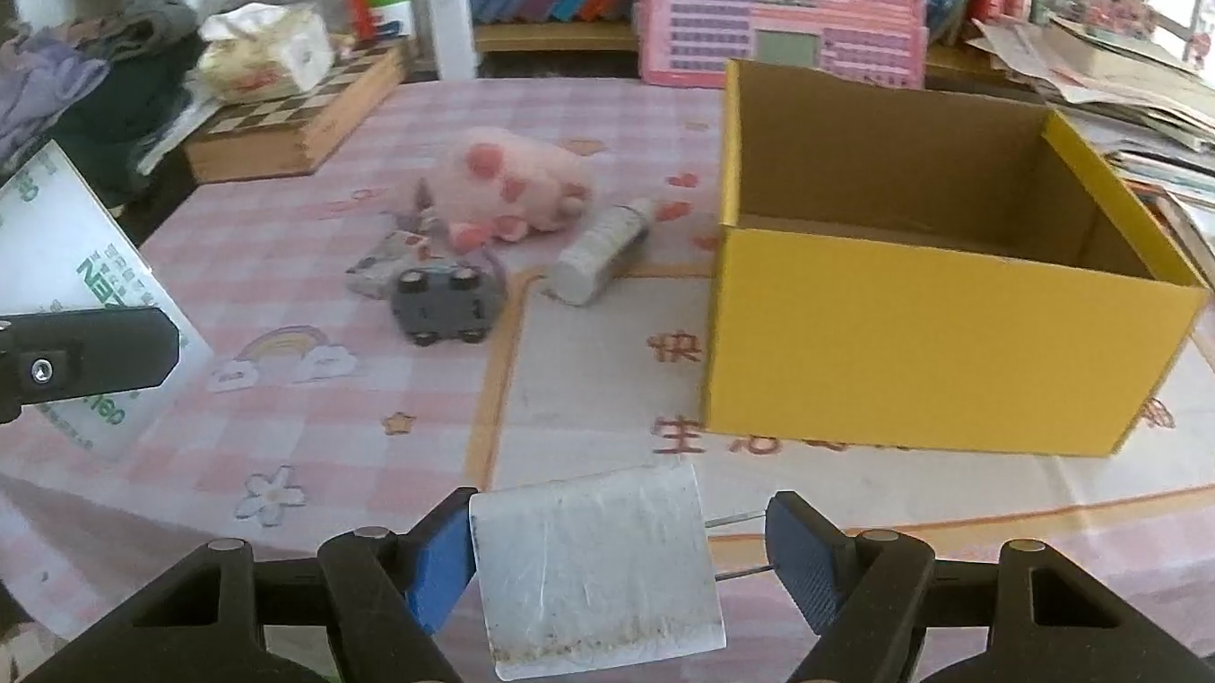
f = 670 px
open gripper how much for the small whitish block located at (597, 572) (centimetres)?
About 4.4 cm across.

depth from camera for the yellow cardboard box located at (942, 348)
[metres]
I'd say 0.268 m.

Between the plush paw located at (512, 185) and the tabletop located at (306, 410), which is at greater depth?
I think the plush paw.

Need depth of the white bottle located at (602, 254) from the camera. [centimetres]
Somewhere near 39.5 cm.

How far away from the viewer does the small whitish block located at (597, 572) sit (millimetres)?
Depth: 120 mm.

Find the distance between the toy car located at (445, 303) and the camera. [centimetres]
I'd estimate 36.3 cm.

